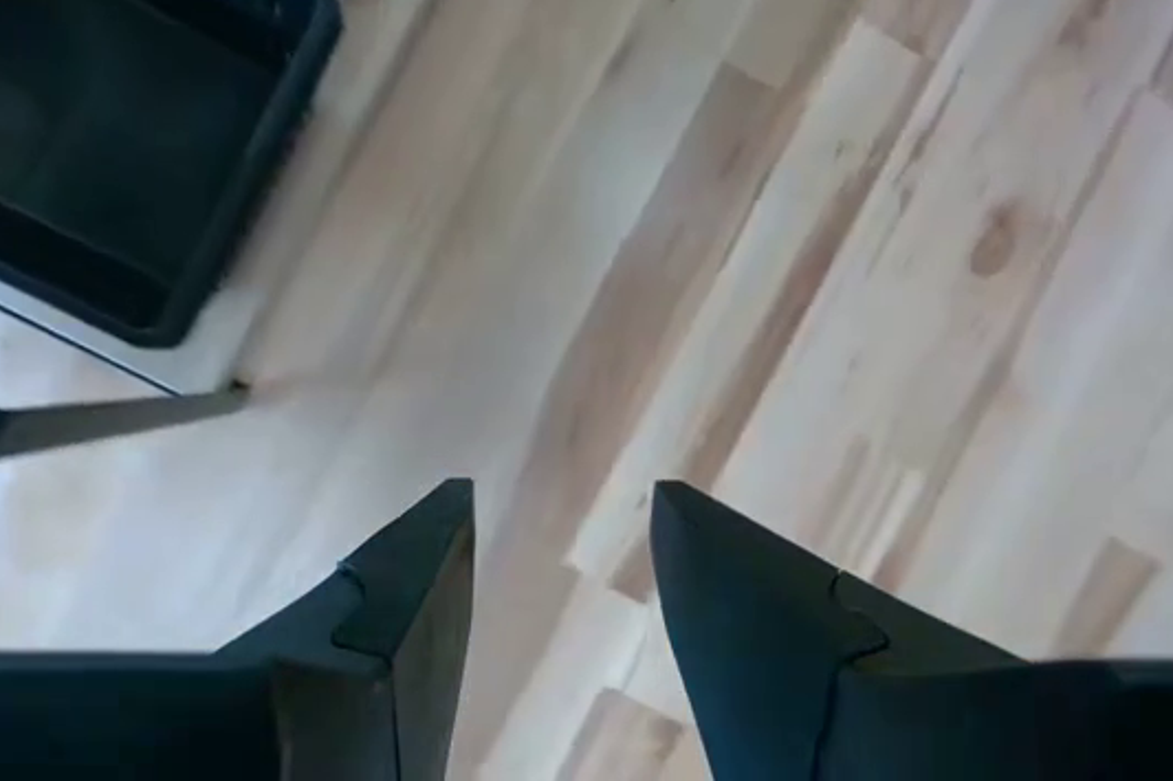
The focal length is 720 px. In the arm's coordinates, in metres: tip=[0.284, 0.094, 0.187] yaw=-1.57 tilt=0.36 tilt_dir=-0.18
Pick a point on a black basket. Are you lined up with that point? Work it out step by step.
Black basket: pixel (111, 155)
Where the gripper would land: (505, 440)
Offset right in the image ~ -0.147 m
Offset up in the image ~ 0.107 m
Image right, in the arm's axes = (cos(yaw), sin(yaw)) = (cos(-1.57), sin(-1.57)) = (0.001, -1.000)
Image up, in the arm's axes = (-sin(yaw), cos(yaw)) = (1.000, 0.001)
Move = offset right * image right + offset up * image up = -0.147 * (0.001, -1.000) + 0.107 * (1.000, 0.001) = (0.107, 0.147) m
New position = tip + move = (0.284, 0.094) + (0.107, 0.147) = (0.391, 0.241) m
Distance to move = sqrt(0.107**2 + 0.147**2) = 0.182 m
Lined up (within 0.02 m)? 0.182 >= 0.02, so no
